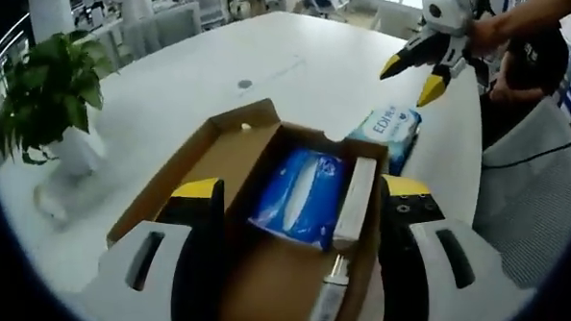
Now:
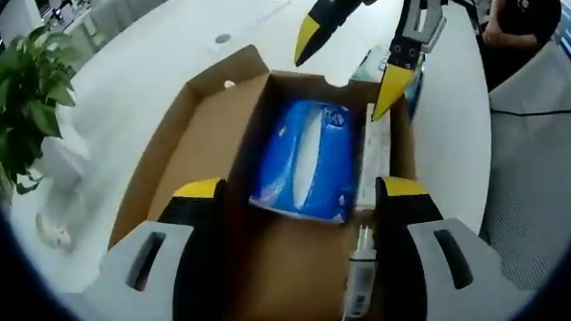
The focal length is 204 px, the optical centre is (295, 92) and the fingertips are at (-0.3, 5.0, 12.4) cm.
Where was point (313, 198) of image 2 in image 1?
[300, 225]
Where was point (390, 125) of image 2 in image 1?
[375, 177]
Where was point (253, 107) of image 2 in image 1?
[263, 148]
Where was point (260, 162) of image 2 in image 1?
[261, 193]
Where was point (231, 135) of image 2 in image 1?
[241, 167]
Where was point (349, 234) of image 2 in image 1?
[326, 262]
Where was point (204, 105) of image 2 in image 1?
[221, 140]
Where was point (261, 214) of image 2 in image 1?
[255, 235]
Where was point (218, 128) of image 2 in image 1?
[231, 161]
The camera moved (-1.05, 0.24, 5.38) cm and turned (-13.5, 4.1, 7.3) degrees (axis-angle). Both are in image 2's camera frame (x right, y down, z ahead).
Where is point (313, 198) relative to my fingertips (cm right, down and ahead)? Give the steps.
Match in image 1: (300, 225)
Lens distortion: too large to triangulate
Depth by eye ≈ 16.4 cm
Right of the camera ≈ 1.7 cm
Down from the camera ≈ 9.6 cm
From the fingertips = (right, down, depth) − fingertips = (1.7, 9.6, 16.4) − (-0.3, 5.0, 12.4) = (2.0, 4.6, 4.0) cm
If I closed now, would that point be between the fingertips? no
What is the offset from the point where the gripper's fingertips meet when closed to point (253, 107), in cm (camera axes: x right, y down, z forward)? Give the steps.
Match in image 1: (263, 148)
Lens distortion: small
Corrected for the turn = (263, 148) rotated by (13.5, -4.1, -7.3) degrees = (254, 103)
Parallax in y = 103 − 107 = -4 px, too small to triangulate
Depth by eye ≈ 20.0 cm
Right of the camera = (x − centre x) × depth / focal length = (253 − 295) × 20.0 / 204 = -4.1 cm
Down from the camera = (y − centre y) × depth / focal length = (107 − 92) × 20.0 / 204 = 1.5 cm
From the fingertips = (right, down, depth) − fingertips = (-4.1, 1.5, 20.0) − (-0.3, 5.0, 12.4) = (-3.8, -3.5, 7.6) cm
If I closed now, would that point be between the fingertips? no
